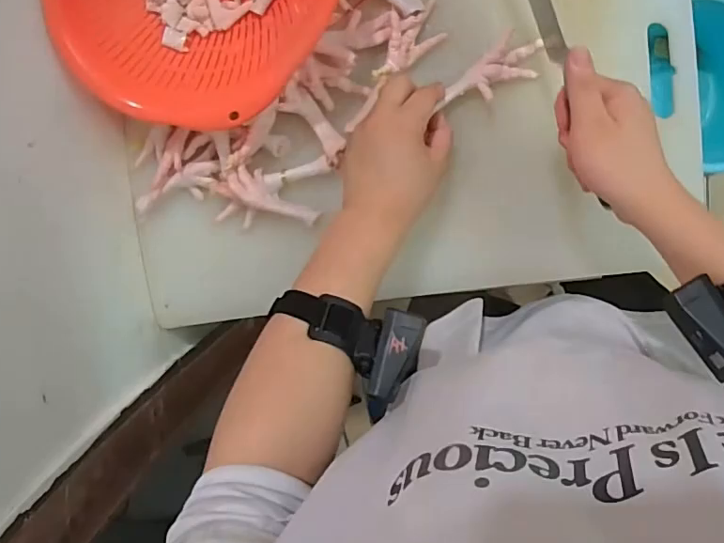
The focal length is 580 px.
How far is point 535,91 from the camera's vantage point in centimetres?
50.8

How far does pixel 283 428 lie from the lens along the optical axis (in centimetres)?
37.7

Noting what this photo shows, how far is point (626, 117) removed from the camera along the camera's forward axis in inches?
14.65

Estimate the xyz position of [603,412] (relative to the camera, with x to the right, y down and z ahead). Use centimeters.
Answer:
(13.2, 7.9, 29.2)

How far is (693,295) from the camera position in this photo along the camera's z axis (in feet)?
1.05

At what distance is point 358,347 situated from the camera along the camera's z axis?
0.43 meters

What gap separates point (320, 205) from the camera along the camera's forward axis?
56.1cm

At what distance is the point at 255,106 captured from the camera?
48.2 centimetres

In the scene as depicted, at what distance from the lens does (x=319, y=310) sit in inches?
16.69

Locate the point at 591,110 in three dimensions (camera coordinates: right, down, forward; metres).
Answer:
(0.157, -0.118, 0.377)

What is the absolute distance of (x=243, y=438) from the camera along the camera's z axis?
1.251 feet
